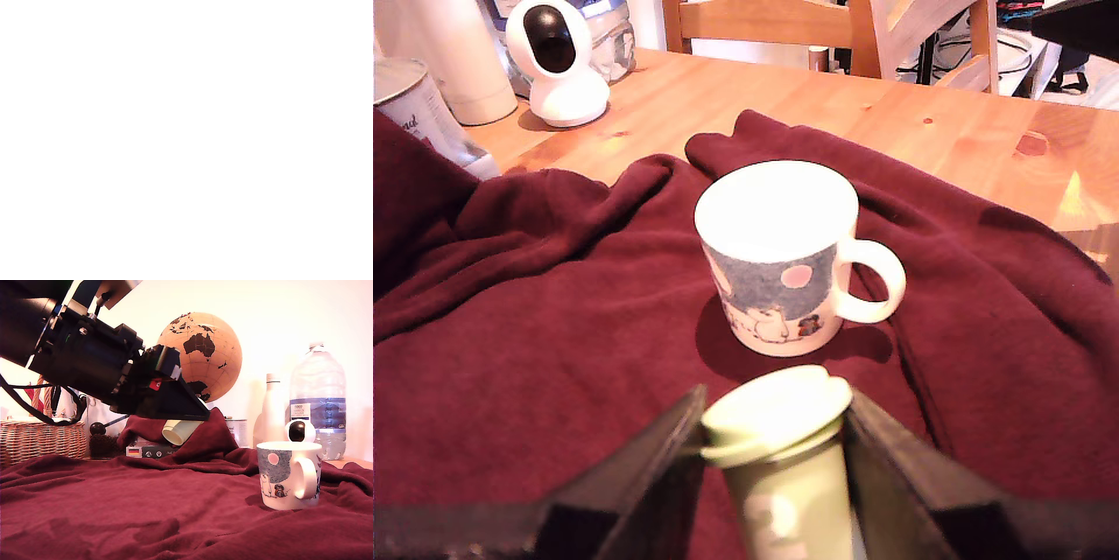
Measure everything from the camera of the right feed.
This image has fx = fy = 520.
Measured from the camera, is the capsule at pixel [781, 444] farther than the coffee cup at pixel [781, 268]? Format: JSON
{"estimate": false}
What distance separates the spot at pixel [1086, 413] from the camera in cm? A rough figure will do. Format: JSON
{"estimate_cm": 23}
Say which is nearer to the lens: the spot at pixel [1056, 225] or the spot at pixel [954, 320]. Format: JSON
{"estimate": "spot at pixel [954, 320]"}
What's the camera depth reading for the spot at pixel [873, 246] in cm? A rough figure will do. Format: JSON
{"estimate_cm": 25}
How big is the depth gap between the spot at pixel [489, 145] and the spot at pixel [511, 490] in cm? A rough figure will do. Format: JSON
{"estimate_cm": 30}
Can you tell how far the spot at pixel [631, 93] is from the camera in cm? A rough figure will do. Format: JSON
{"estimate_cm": 61}
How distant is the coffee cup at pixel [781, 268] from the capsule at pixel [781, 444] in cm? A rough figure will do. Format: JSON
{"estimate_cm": 15}
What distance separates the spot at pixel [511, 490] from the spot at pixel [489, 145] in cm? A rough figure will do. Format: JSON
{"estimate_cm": 42}
